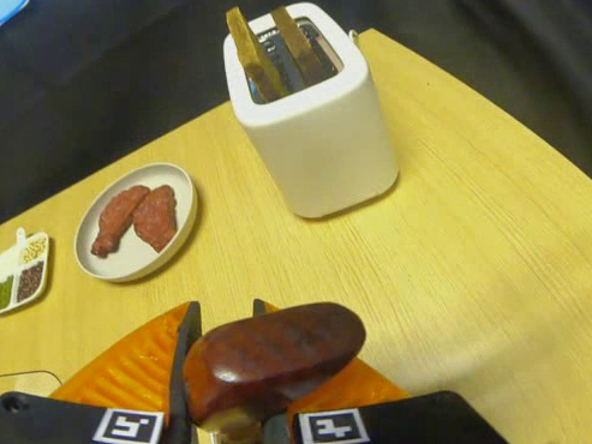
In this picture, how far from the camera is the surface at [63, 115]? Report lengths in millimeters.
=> 611mm.
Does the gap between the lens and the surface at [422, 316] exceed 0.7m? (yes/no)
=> No.
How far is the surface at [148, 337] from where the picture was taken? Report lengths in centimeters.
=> 11.5cm.
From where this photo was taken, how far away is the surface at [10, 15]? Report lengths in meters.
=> 0.436m.
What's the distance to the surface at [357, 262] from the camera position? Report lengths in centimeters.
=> 36.4cm.
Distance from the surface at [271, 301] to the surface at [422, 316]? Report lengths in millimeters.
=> 143mm.
